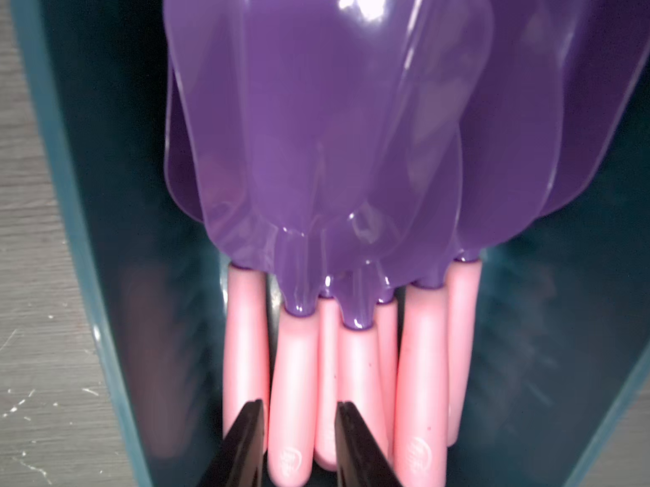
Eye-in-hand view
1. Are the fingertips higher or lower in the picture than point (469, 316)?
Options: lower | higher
lower
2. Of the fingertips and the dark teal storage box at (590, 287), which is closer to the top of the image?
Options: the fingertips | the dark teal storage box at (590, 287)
the dark teal storage box at (590, 287)
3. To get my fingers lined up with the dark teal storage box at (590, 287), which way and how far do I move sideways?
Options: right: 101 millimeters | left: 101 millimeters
right: 101 millimeters
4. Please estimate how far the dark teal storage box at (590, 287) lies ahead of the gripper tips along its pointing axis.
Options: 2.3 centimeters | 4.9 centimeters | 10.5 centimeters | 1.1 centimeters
2.3 centimeters
